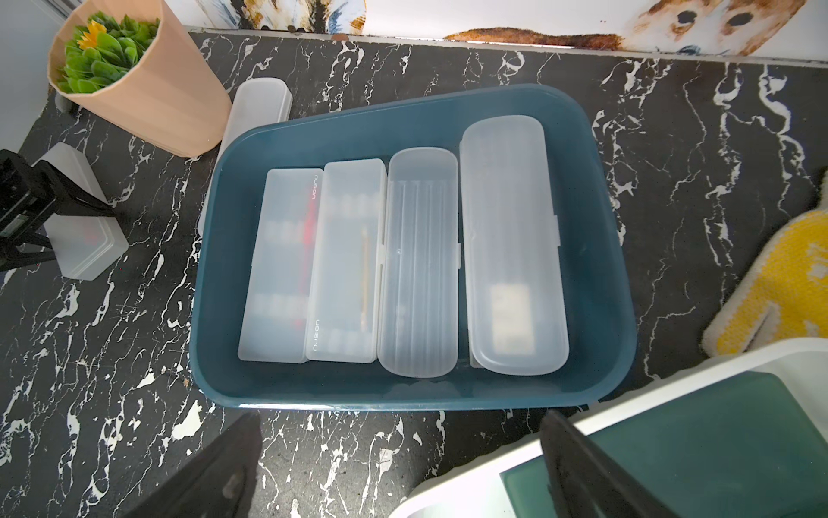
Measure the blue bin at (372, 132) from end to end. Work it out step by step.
Physical span ≈ 34.8 cm
Opposite edges: (200, 257), (619, 243)
Apparent span = √((619 − 200)² + (257 − 243)²) = 419 px
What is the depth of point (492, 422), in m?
0.262
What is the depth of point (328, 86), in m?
0.385
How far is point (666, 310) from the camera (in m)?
0.261
